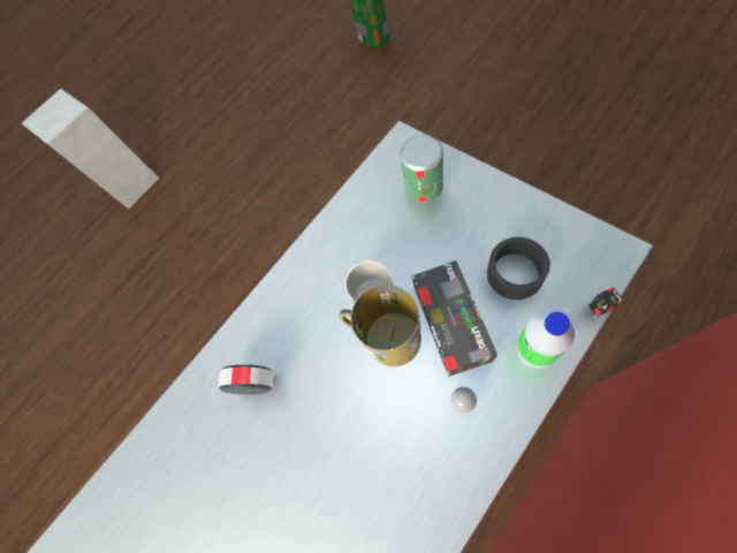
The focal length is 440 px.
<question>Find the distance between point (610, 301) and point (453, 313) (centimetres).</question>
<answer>23.5</answer>
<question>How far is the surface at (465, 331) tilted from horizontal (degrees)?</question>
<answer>0</answer>
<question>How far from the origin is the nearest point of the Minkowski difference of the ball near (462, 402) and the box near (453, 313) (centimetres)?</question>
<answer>2.3</answer>
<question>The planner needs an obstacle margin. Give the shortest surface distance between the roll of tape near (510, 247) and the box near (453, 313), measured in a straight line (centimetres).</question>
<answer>4.5</answer>
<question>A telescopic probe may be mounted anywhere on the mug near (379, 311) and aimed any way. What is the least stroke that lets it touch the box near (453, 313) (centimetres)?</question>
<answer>1.5</answer>
